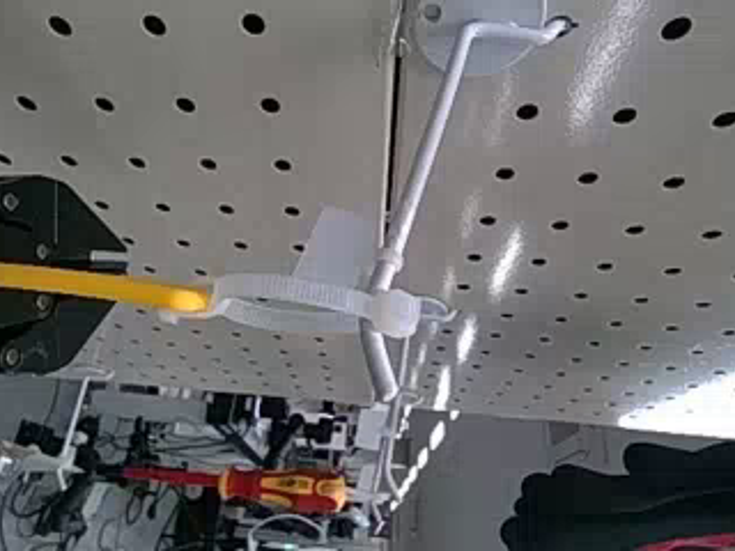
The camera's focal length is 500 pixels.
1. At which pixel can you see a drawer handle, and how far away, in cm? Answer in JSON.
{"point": null, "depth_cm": null}
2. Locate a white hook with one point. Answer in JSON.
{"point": [419, 161]}
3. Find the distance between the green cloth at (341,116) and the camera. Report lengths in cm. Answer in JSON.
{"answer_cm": null}
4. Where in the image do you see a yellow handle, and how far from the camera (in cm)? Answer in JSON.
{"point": [58, 281], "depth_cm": 9.5}
